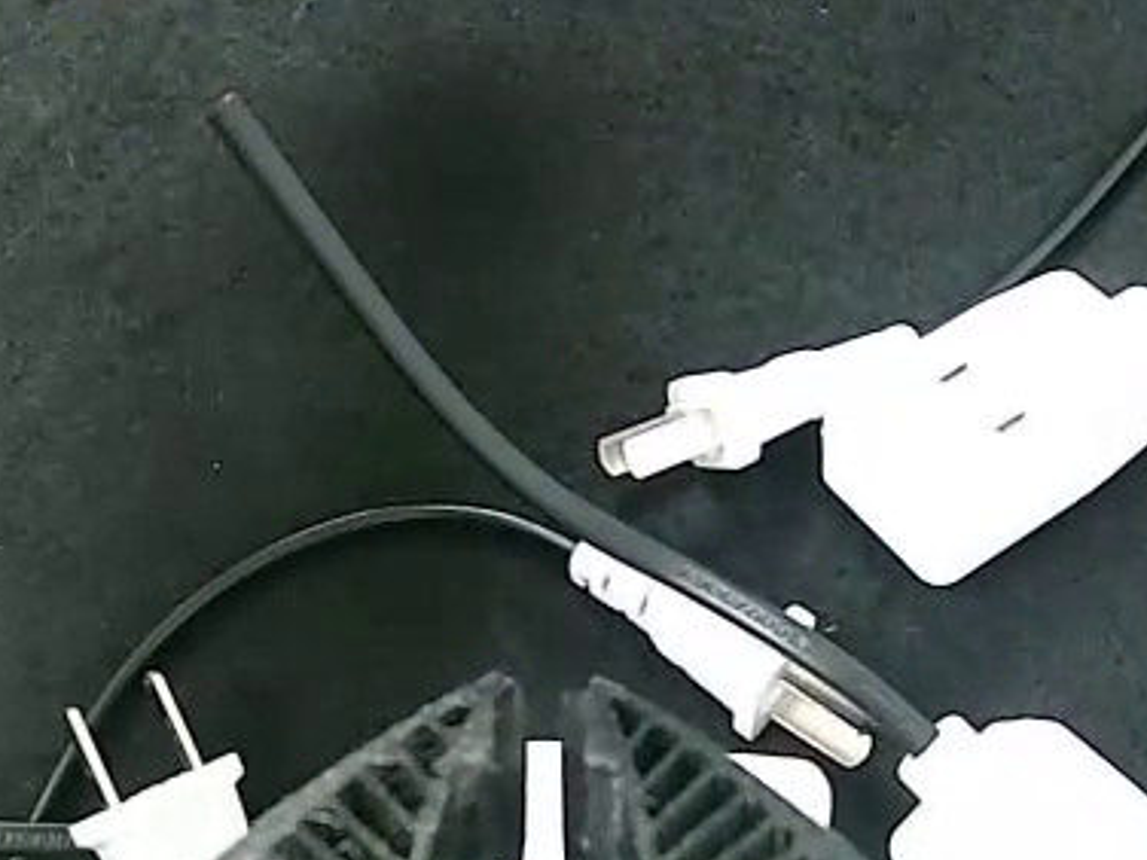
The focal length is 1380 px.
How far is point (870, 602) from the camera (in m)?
0.22
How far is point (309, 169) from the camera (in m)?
0.24
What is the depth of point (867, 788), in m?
0.21
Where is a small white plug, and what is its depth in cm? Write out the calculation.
Location: (736, 666)
Endpoints: (597, 549), (833, 761)
Size in the image = √((833 − 597)² + (761 − 549)²) = 317 px
Real size ≈ 4.7 cm
Depth = focal length × real size ÷ size in the image = 1380 × 4.7 ÷ 317 = 20.5 cm
